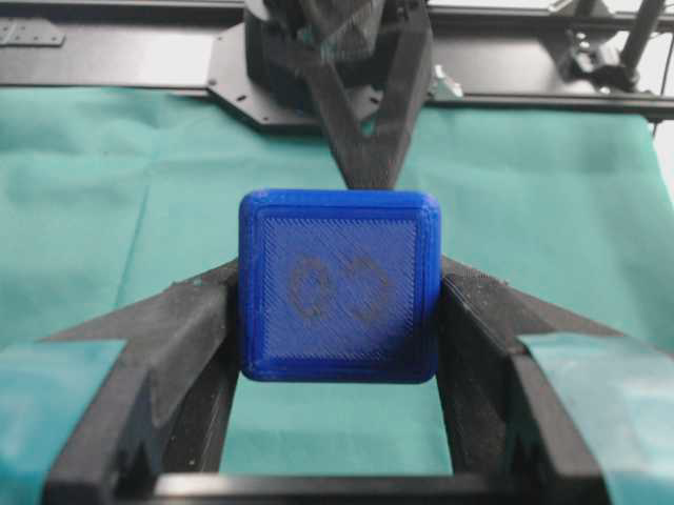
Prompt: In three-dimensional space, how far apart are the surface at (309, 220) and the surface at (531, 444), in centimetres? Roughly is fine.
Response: 7 cm

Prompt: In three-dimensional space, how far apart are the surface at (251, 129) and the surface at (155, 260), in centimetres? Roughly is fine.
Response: 17 cm

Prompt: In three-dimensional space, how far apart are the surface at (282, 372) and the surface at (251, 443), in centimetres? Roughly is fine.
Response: 30 cm

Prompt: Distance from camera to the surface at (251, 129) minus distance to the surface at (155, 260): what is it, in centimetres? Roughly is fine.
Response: 10 cm

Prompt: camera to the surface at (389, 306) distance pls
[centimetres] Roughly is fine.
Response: 14 cm

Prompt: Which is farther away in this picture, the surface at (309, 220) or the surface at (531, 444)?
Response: the surface at (309, 220)

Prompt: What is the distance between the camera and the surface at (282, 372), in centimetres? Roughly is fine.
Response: 14 cm

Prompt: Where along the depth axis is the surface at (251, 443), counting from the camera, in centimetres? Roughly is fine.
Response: 42 cm

